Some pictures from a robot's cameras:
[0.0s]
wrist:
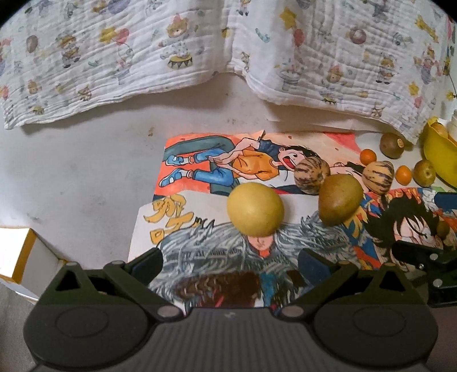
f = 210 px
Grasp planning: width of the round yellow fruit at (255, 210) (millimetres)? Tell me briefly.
62 mm or so.
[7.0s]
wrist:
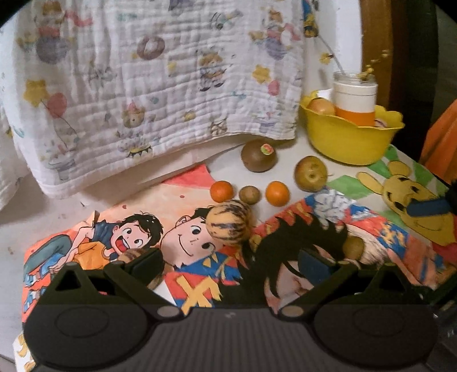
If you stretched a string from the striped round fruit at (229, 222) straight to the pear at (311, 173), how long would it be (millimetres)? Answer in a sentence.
They're about 142 mm apart.
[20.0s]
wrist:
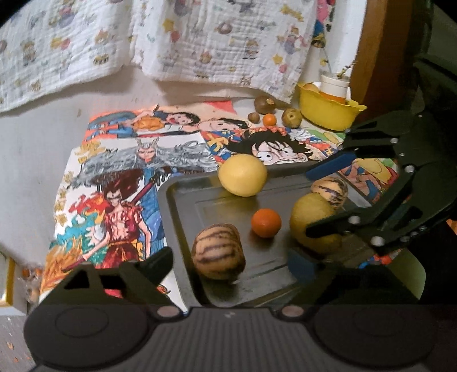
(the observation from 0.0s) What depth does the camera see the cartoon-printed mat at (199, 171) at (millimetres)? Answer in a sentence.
It's about 303 mm away.
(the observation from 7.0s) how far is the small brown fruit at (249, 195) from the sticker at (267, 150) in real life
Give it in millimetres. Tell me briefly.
Best guess: 94 mm.
